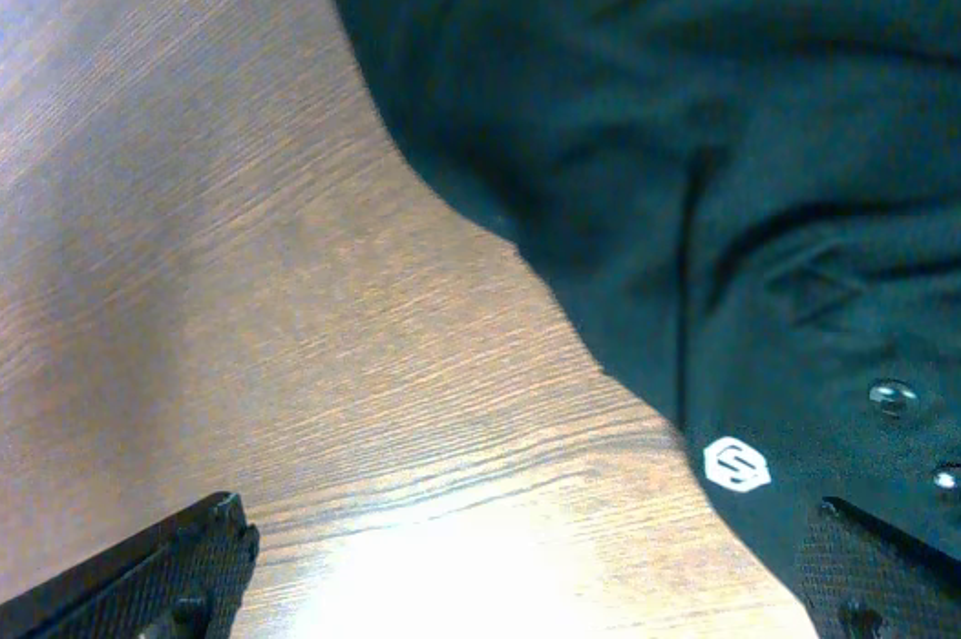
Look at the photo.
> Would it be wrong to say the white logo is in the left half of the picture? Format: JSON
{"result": "yes"}
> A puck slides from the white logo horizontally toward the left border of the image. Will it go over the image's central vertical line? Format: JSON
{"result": "yes"}
